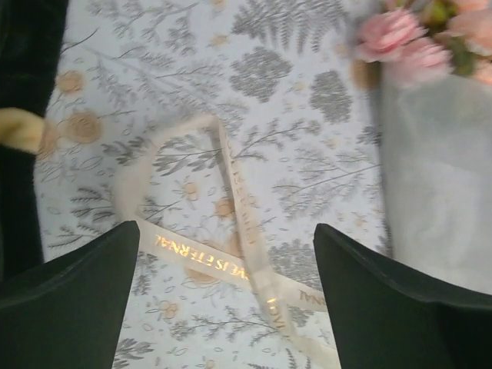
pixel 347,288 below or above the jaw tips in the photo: below
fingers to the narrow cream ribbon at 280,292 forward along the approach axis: 52mm
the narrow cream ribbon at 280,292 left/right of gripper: right
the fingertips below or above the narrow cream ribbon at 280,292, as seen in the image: above
